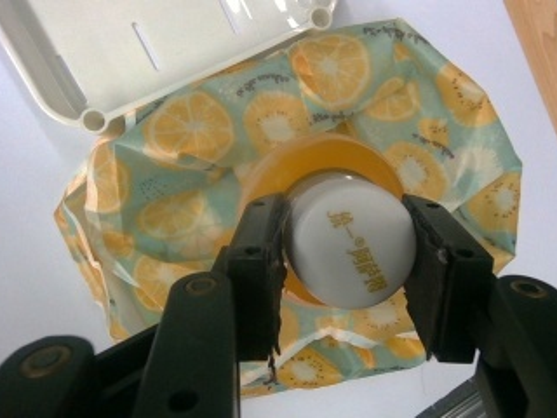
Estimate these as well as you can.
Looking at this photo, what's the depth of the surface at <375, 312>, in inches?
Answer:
9.1 inches.
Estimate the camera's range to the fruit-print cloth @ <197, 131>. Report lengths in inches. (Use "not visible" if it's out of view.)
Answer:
8.2 inches.
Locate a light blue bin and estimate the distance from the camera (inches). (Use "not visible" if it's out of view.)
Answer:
not visible
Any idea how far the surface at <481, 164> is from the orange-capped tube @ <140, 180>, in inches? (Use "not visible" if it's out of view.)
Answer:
not visible
